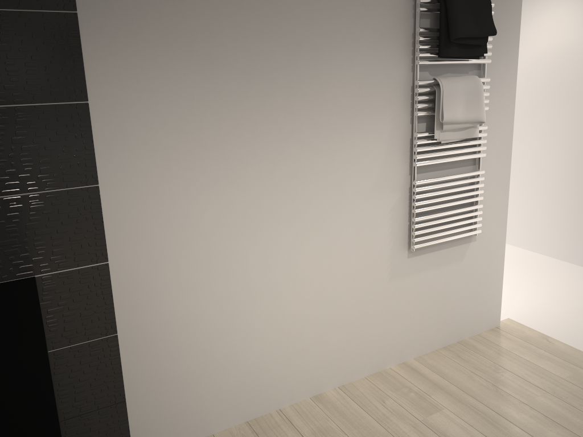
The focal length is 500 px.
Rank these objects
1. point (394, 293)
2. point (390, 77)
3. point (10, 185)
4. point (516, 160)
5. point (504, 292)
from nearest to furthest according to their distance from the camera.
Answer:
point (10, 185) < point (390, 77) < point (394, 293) < point (504, 292) < point (516, 160)

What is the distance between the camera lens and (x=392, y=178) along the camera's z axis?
7.76ft

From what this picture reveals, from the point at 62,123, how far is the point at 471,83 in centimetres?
178

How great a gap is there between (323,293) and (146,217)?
2.91 feet

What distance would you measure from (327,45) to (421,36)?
0.47 meters

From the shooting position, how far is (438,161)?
7.96ft

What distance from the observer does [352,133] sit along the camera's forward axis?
2.21m

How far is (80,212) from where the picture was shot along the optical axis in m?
1.71

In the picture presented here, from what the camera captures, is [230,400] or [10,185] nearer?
[10,185]

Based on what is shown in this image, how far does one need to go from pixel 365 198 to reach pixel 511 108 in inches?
40.5

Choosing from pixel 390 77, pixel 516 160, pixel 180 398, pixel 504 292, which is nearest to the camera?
pixel 180 398

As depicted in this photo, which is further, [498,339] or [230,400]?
[498,339]

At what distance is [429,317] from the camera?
2671mm

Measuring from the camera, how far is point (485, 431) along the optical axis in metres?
2.11

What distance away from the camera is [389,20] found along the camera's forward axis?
2.19 m

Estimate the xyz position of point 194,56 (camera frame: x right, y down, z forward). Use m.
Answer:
(-0.35, -0.52, 1.81)

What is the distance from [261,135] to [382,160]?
0.63 m

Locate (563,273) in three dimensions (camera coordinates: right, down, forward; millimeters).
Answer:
(2011, 533, 3732)

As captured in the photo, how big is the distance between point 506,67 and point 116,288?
216cm

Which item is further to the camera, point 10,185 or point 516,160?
point 516,160

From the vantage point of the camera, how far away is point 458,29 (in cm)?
220

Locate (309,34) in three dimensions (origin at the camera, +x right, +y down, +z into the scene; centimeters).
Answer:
(7, -67, 201)

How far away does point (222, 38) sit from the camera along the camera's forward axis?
6.05 ft
